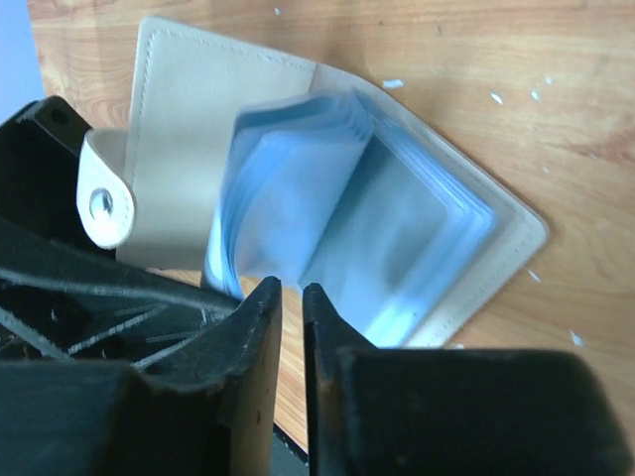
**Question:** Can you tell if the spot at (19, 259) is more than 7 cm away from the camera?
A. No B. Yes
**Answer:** B

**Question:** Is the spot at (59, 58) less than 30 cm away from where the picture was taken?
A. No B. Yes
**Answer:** A

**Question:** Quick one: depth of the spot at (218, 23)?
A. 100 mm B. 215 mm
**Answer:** B

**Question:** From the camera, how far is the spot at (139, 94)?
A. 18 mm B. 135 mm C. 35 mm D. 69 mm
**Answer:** B

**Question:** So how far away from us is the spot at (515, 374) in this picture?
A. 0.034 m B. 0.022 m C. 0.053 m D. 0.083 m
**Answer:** A

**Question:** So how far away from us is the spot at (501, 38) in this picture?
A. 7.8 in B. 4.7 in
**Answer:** B

